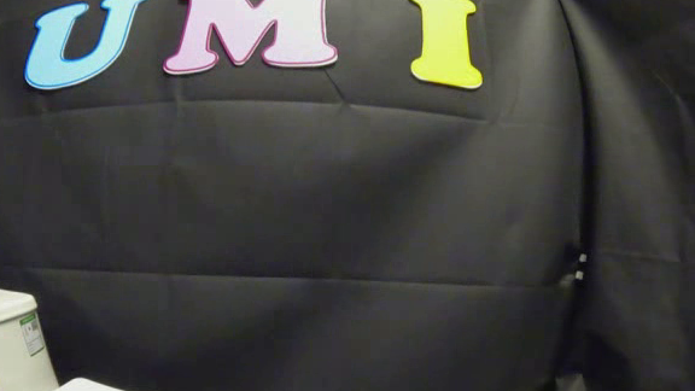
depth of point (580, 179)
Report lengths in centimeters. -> It's about 83.9 cm away.
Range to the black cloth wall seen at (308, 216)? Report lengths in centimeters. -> Close to 78.9 cm.
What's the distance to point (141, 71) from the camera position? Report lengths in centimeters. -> The depth is 75.7 cm.
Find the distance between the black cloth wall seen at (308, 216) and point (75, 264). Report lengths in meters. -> It's about 0.554 m.
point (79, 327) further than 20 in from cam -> yes
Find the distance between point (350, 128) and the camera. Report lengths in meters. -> Depth: 0.806 m.
